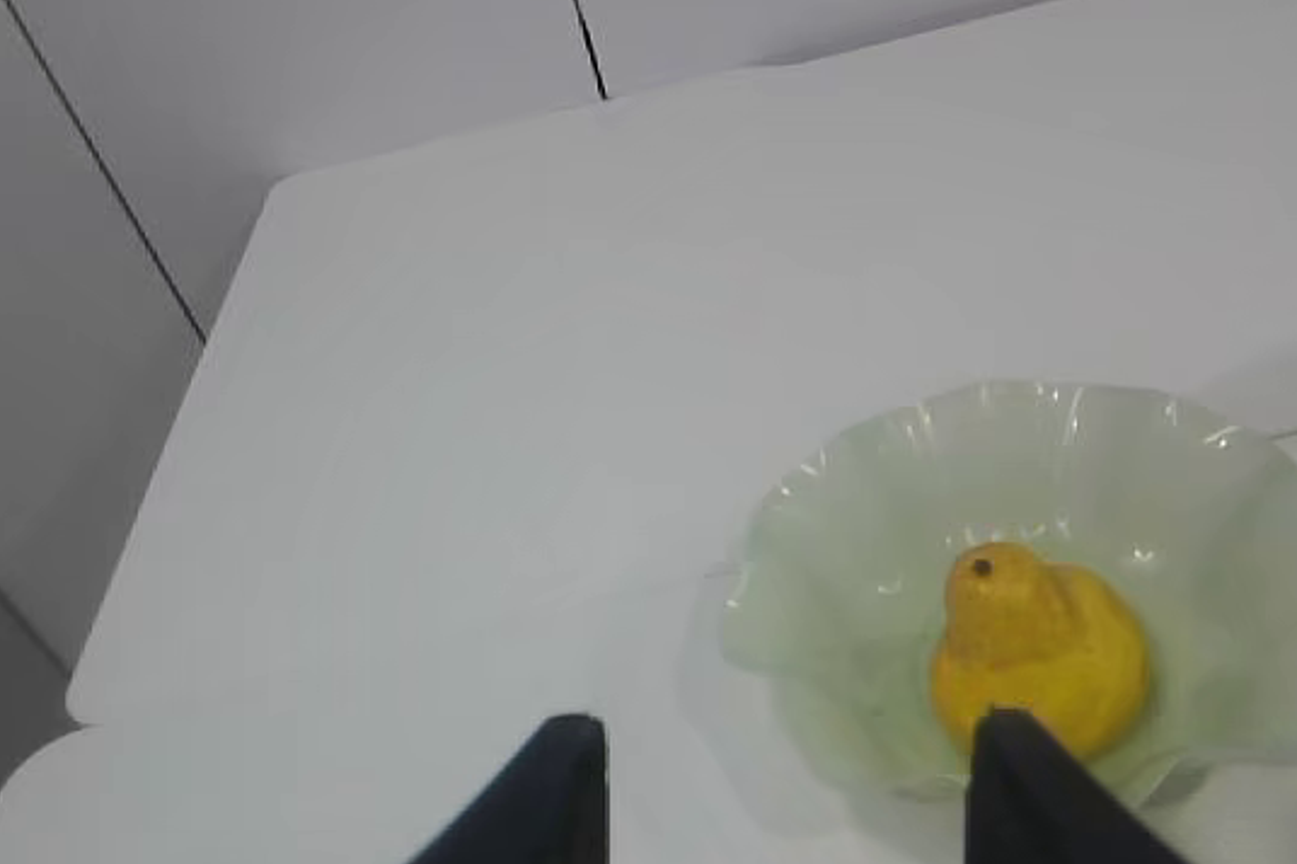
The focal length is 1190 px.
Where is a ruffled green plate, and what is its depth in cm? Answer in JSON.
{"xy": [1198, 461], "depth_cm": 46.3}
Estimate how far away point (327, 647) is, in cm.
53.8
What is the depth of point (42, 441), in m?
1.095
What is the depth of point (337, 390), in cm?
71.5
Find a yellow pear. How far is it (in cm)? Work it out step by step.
Location: (1041, 649)
Edge pixels: (936, 643), (1151, 657)
Span in pixels = √((1151 - 936)² + (657 - 643)²) = 215 px
Physical span ≈ 7.1 cm
Distance = focal length × physical span / span in pixels = 1190 × 7.1 / 215 = 39.3 cm
